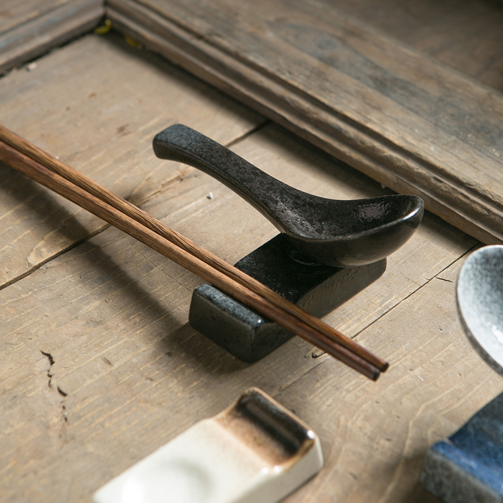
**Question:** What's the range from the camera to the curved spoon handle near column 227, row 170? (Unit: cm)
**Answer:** 43.4 cm.

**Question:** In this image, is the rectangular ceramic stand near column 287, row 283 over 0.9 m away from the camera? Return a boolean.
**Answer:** False

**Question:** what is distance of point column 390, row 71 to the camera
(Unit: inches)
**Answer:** 21.2 in.

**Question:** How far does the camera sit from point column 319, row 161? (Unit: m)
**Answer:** 0.508 m.

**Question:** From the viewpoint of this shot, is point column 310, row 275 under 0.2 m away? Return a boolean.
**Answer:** False

